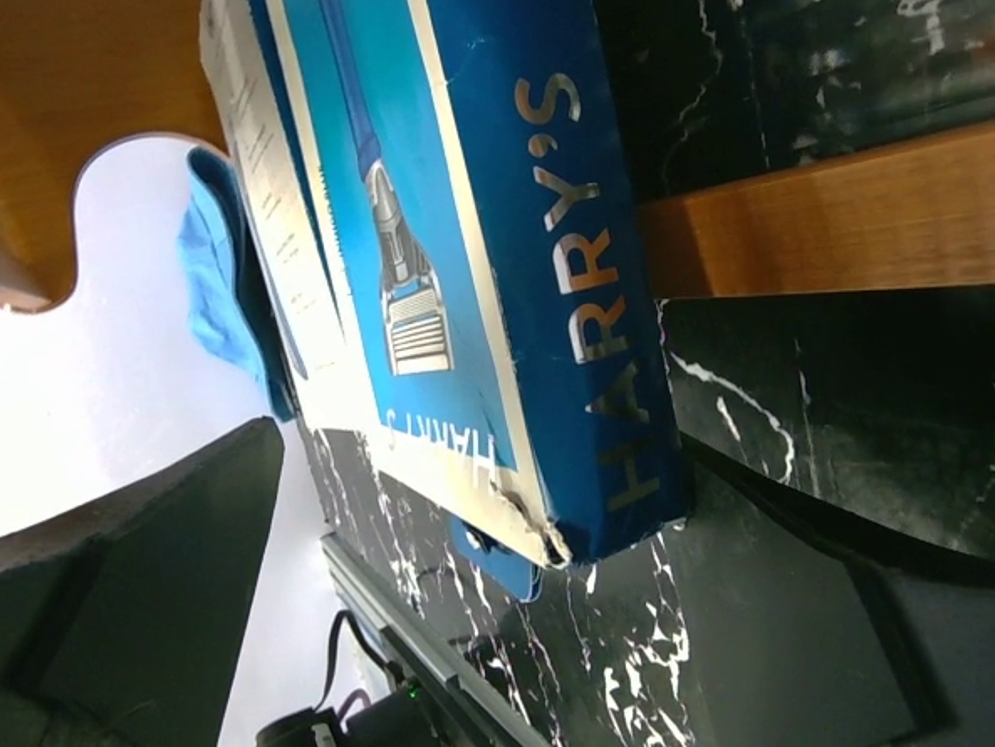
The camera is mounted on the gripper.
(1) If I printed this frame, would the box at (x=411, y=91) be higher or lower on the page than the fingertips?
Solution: higher
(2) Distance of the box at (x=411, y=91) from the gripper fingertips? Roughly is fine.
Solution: roughly 7cm
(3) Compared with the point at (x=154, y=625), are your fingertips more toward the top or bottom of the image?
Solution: top
